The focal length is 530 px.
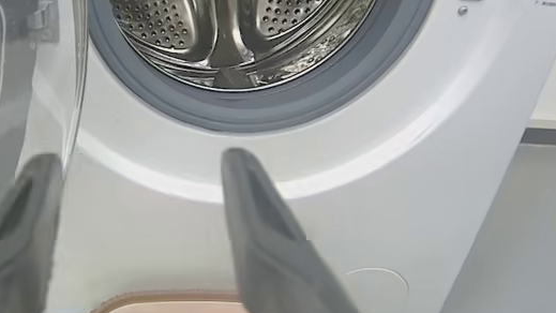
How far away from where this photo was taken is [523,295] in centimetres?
92.3

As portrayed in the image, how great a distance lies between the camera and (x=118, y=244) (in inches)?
23.57

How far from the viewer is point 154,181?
568mm

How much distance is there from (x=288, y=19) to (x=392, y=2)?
0.387 m

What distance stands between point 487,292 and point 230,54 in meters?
0.564

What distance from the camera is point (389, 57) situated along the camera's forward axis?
1.827 feet

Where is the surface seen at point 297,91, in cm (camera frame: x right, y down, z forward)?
(1.8, -7.0, 57.4)

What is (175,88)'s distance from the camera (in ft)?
1.799

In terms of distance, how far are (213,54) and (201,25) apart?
57mm

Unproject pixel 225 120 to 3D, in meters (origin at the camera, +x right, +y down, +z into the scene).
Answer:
(-0.057, -0.039, 0.561)

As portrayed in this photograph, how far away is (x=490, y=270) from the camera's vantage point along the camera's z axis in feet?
3.163

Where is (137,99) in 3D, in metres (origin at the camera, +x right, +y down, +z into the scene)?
(-0.145, -0.060, 0.529)

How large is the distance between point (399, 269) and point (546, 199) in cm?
62.8

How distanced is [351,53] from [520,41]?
155mm

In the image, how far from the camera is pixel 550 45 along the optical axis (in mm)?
562

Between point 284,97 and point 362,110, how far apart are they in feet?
0.273

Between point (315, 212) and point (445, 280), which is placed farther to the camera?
point (445, 280)

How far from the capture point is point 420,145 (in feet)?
1.961

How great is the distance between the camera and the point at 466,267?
3.143ft
